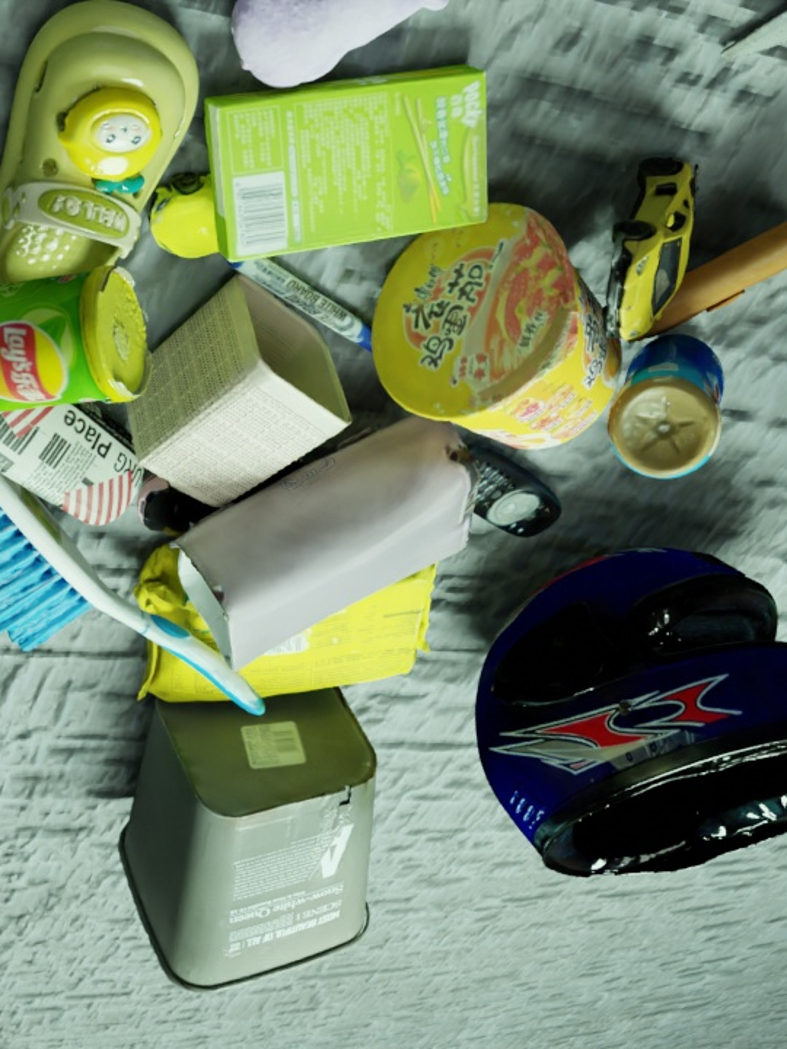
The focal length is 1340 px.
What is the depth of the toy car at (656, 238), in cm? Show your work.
Endpoints: (663, 157), (640, 340)
True size ~ 11.0 cm
Size in the image = sqrt((663 - 640)**2 + (340 - 157)**2) = 184 px
Depth = focal length * true size / size in the image = 1340 * 11.0 / 184 = 80.1 cm
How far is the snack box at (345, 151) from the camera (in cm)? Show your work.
Endpoints: (211, 178), (486, 141)
True size ~ 15.3 cm
Size in the image = sqrt((486 - 211)**2 + (178 - 141)**2) = 277 px
Depth = focal length * true size / size in the image = 1340 * 15.3 / 277 = 74.0 cm
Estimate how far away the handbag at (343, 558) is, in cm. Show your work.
Endpoints: (190, 601), (464, 454)
True size ~ 21.1 cm
Size in the image = sqrt((464 - 190)**2 + (601 - 454)**2) = 311 px
Depth = focal length * true size / size in the image = 1340 * 21.1 / 311 = 90.9 cm
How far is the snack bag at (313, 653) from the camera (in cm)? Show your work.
Endpoints: (132, 594), (429, 621)
True size ~ 23.2 cm
Size in the image = sqrt((429 - 132)**2 + (621 - 594)**2) = 298 px
Depth = focal length * true size / size in the image = 1340 * 23.2 / 298 = 104.3 cm
